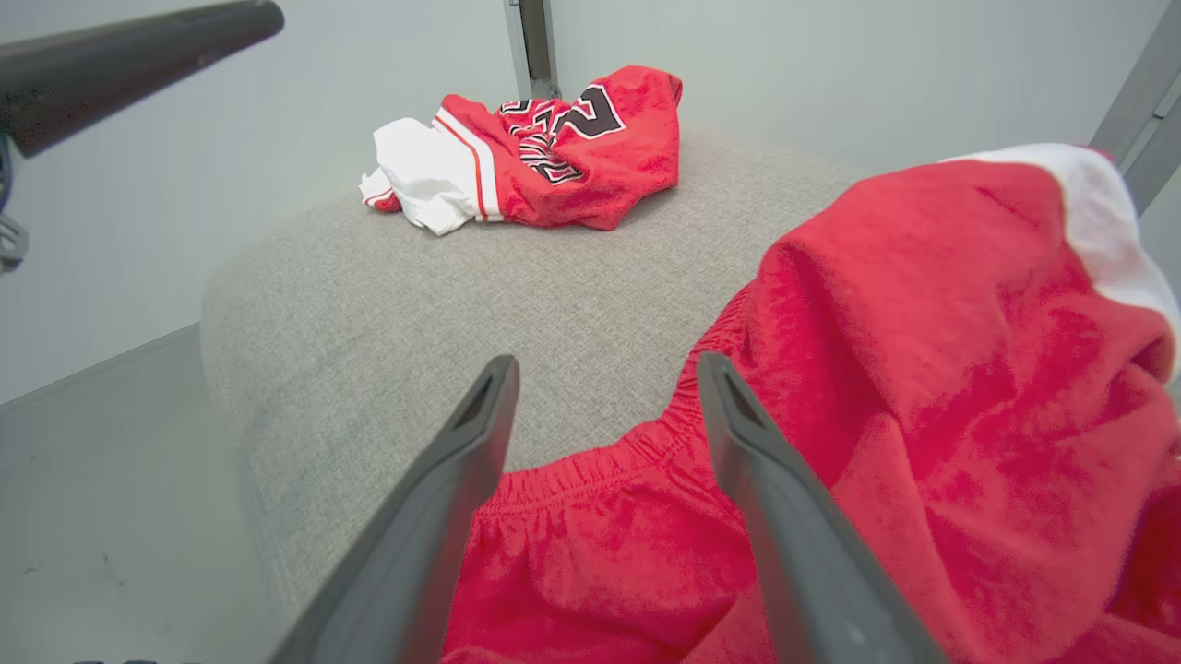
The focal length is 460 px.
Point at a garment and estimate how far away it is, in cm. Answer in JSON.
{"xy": [592, 158], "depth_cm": 30.3}
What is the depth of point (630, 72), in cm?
36.9
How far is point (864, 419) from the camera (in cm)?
12.8
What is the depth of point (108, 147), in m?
0.565
